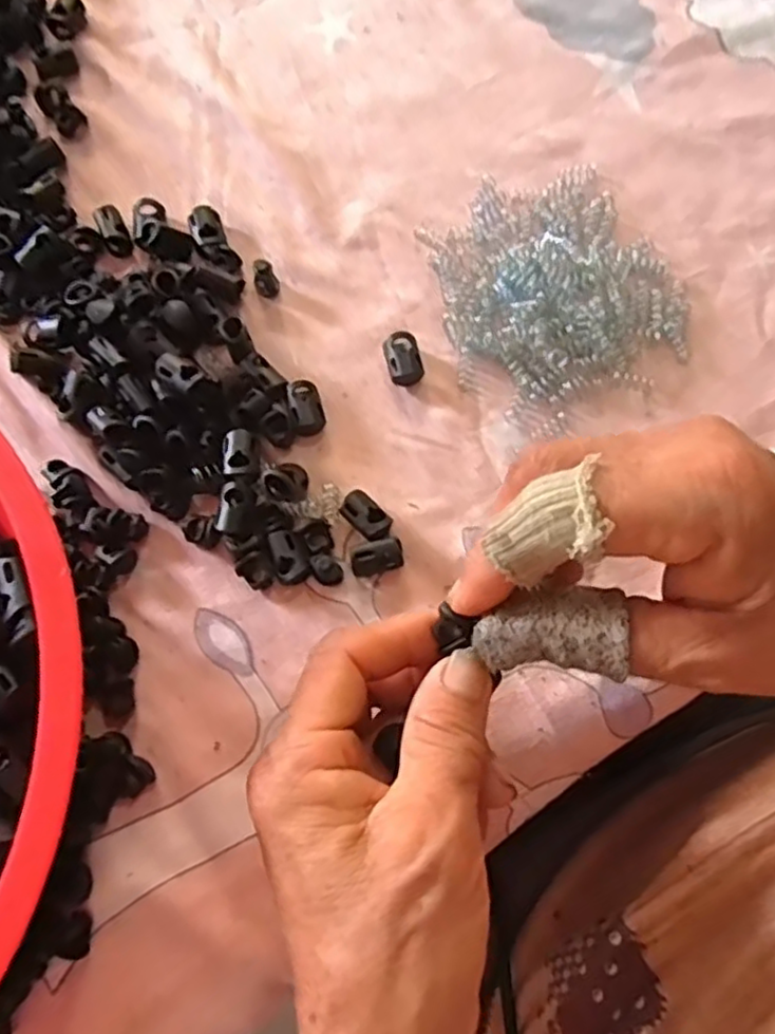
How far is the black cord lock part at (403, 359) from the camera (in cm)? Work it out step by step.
Opposite edges: (395, 331), (411, 388)
Actual size ≈ 2.4 cm
Apparent size = √((411 − 395)² + (388 − 331)²) = 59 px
Focal length ≈ 720 px
Distance from the camera = focal length × actual size / apparent size = 720 × 2.4 / 59 = 29.3 cm
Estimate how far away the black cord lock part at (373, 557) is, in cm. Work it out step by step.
Opposite edges: (350, 566), (403, 551)
Actual size ≈ 2.1 cm
Apparent size = √((403 − 350)² + (566 − 551)²) = 55 px
Distance from the camera = focal length × actual size / apparent size = 720 × 2.1 / 55 = 27.5 cm
